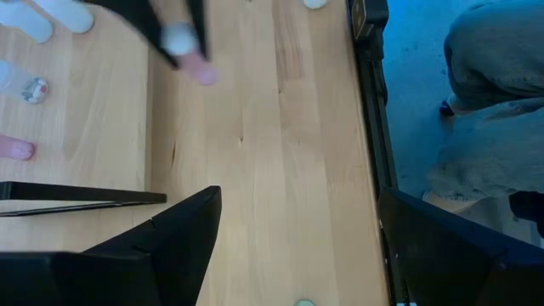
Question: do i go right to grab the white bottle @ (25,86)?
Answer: no

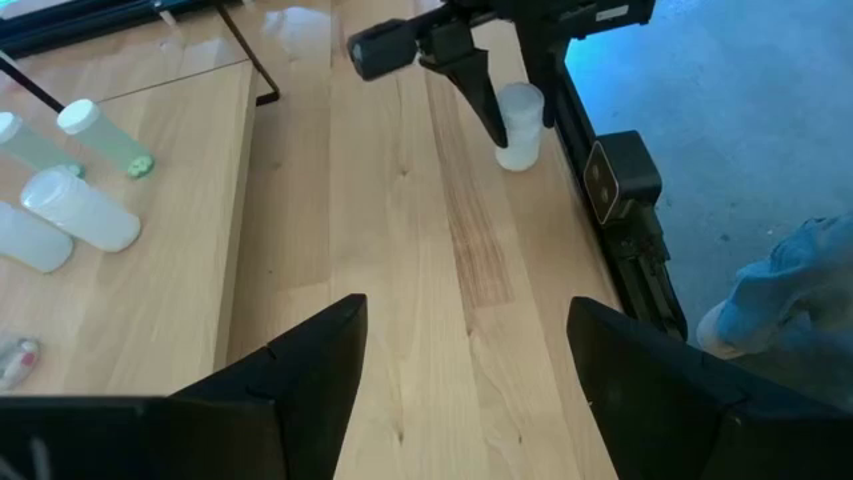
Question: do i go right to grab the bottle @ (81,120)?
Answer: no

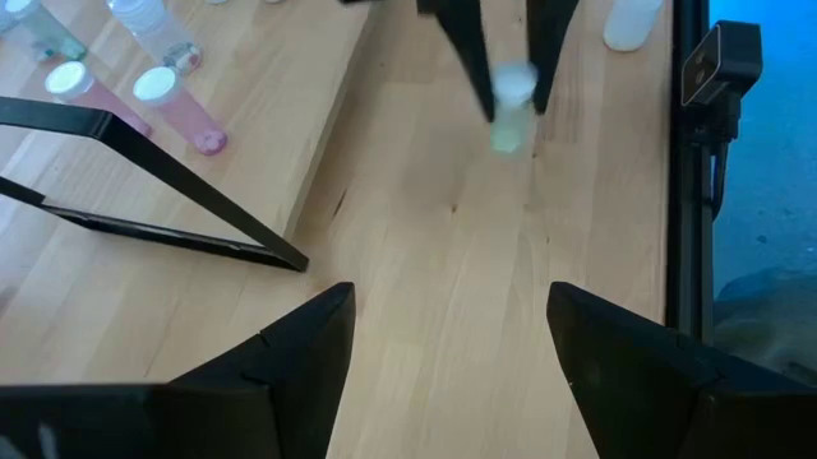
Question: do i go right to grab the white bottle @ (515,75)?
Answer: yes

